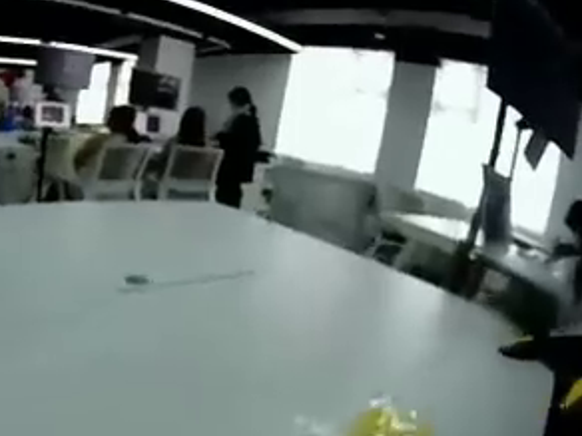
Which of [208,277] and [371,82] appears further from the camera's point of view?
[371,82]

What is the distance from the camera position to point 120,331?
17.86 inches

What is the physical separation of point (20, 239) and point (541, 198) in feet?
15.550

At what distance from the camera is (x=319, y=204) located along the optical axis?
6.101ft

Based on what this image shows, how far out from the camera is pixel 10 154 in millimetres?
2586

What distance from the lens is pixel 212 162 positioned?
3.312 metres

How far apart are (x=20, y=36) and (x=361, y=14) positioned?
500.3 centimetres

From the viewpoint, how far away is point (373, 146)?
5.454 m

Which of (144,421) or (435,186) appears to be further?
(435,186)

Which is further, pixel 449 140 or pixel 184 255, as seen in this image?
pixel 449 140

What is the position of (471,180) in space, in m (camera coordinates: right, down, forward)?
(2.172, -0.509, 4.743)

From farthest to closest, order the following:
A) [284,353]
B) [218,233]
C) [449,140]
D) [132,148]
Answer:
[449,140], [132,148], [218,233], [284,353]

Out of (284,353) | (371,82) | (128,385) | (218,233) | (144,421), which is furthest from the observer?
(371,82)

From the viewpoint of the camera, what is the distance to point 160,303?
560 mm

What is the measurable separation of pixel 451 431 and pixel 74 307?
483mm

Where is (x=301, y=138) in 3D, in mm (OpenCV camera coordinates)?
(181, -1143, 6023)

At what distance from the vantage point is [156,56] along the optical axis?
606.2 centimetres

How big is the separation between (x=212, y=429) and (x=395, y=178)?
520.6 cm

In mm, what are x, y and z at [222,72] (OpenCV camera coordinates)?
(-1055, -2471, 6774)

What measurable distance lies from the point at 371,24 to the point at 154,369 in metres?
5.181

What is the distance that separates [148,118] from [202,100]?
3.325m

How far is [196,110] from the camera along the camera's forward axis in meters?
3.160

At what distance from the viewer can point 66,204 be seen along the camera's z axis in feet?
3.374
